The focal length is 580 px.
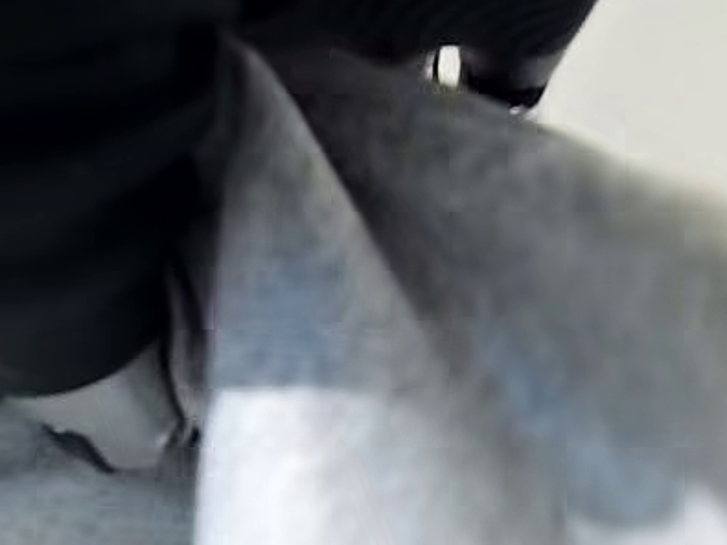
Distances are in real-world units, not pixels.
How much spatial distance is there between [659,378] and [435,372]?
0.048m

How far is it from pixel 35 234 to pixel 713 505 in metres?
0.117

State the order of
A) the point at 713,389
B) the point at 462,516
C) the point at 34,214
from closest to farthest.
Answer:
the point at 34,214
the point at 462,516
the point at 713,389

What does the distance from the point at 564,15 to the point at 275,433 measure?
74 mm

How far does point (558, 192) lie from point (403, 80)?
0.112 ft

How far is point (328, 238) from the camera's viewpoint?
84 millimetres

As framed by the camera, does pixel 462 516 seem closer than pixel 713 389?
Yes

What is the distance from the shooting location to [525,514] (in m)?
0.092

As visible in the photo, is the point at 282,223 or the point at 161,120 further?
the point at 282,223

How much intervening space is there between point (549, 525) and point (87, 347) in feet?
0.254

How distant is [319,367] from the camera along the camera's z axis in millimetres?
81

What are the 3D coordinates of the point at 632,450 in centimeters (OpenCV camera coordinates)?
(4.7, 3.1, 10.5)

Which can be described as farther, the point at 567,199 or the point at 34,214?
the point at 567,199

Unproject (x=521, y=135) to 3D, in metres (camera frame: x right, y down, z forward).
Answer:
(0.028, -0.024, 0.111)

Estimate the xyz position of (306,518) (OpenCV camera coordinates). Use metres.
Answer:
(-0.008, 0.033, 0.075)

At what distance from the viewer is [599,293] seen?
11.0 cm

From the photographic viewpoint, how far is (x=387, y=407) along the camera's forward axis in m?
0.082

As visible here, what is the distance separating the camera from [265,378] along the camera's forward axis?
3.21 inches

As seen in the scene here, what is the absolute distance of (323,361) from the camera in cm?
8.2

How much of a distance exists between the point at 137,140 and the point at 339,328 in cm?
3.8

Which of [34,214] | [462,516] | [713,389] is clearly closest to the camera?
[34,214]

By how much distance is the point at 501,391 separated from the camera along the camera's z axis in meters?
0.099

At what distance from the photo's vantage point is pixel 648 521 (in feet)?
0.335
